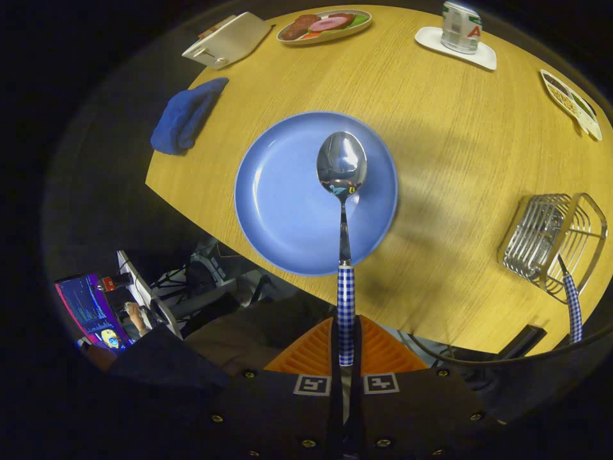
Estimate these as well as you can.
The spoon located at [343, 191] vs the wooden table located at [445, 160], which is nearer the lens?

Looks like the spoon.

What's the range from the camera to the point at [355, 126]?

About 204 mm.

Could you tell me how far apart the wooden table located at [445, 160] and the bare blue plate located at [282, 211] really are?

Around 209 mm.

Which is at a greater distance from the camera, the point at [429, 375] or the point at [388, 195]?

Looks like the point at [388, 195].

Please identify which of the bare blue plate located at [282, 211] and the point at [486, 241] is nearest the camera.

The point at [486, 241], by the look of it.

